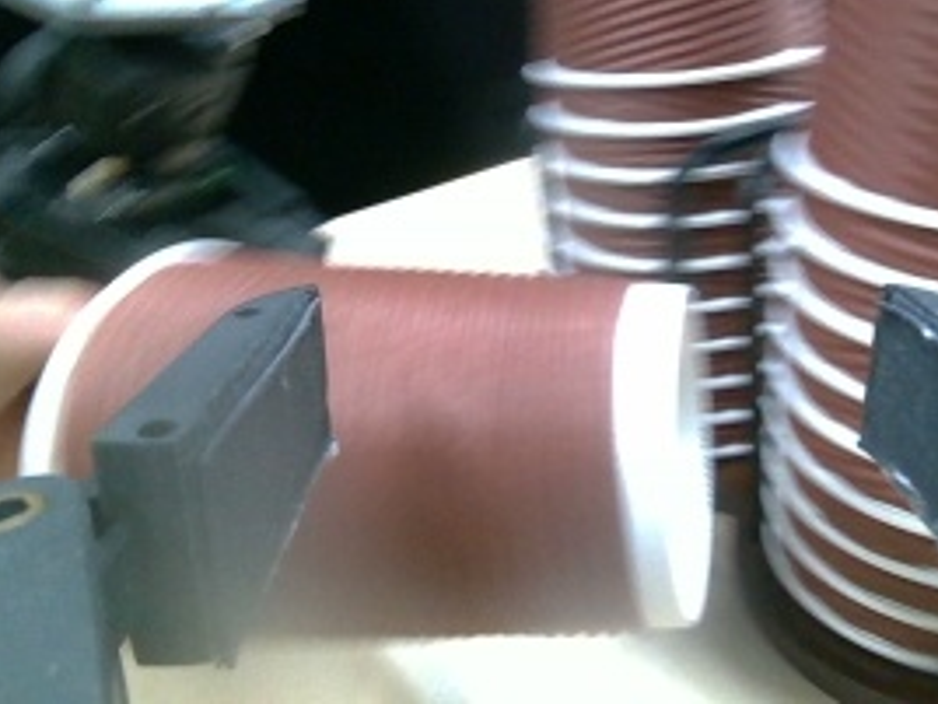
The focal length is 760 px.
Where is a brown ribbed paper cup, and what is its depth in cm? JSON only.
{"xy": [509, 520], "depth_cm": 13.0}
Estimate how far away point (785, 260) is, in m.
0.18
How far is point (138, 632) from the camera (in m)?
0.07
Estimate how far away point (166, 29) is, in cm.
20.0
